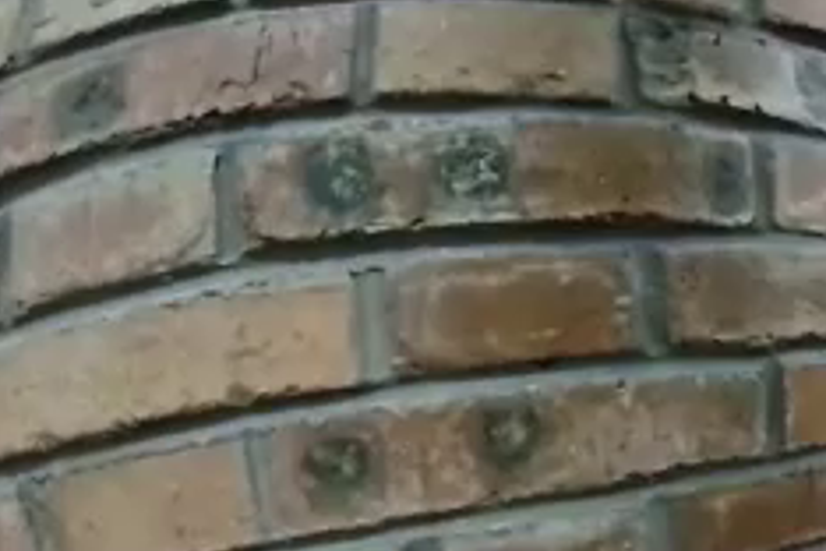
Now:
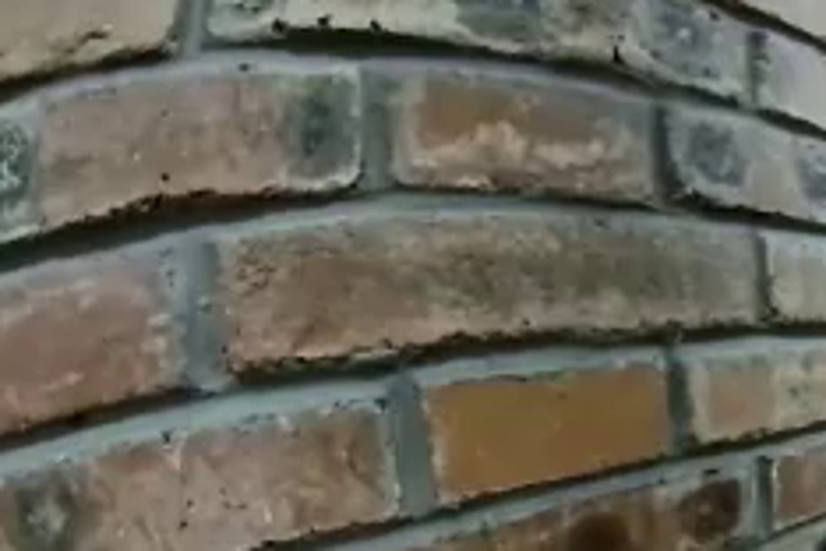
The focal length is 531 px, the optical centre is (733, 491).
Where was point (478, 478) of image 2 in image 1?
[811, 433]
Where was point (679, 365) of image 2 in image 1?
out of view
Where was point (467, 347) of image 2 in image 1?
[813, 342]
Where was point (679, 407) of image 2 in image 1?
out of view
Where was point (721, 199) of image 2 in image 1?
out of view
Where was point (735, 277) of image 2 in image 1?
out of view
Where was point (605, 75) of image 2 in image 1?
out of view
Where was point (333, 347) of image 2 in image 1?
[736, 334]
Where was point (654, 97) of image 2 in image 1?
out of view
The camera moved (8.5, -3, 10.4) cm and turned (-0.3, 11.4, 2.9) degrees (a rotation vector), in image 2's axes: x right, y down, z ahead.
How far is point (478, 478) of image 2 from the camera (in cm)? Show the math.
Match in image 1: (811, 433)
Lens distortion: too large to triangulate
Depth: about 20.2 cm
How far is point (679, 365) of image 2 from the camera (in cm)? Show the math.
Match in image 1: out of view, so can't triangulate
Depth: about 25.2 cm
